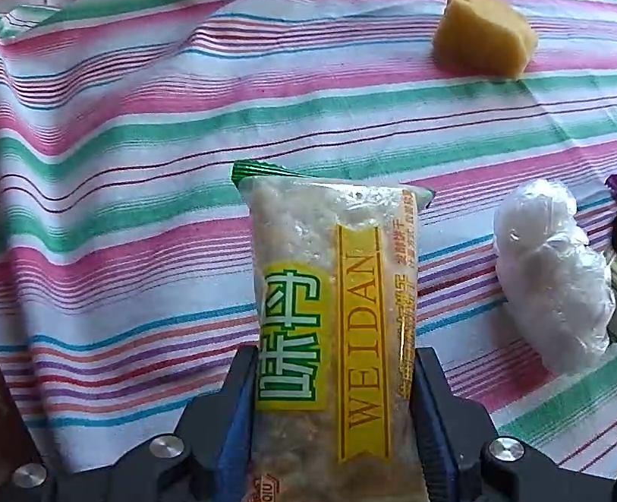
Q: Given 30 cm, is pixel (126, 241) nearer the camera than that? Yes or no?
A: Yes
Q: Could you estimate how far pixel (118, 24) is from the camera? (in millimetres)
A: About 259 mm
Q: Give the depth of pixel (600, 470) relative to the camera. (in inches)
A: About 5.7 in
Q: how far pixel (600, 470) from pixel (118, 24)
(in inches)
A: About 14.0 in
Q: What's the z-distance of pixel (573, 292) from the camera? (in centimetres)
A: About 14.9 cm
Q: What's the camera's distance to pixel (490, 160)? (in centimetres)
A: About 22.9 cm
